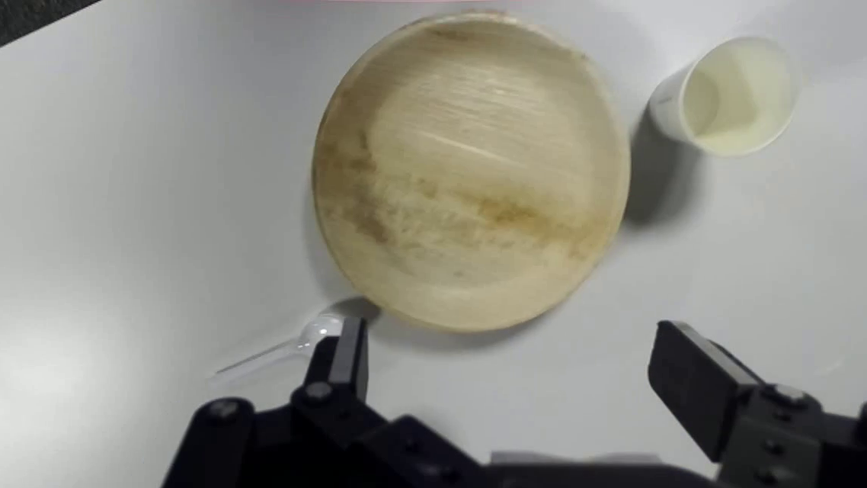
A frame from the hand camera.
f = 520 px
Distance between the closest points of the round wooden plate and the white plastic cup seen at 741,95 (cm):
2.5
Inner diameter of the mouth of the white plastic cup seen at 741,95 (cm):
7.2
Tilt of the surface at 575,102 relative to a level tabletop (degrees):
27
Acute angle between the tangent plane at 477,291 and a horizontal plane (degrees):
22
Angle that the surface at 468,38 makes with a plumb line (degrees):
52
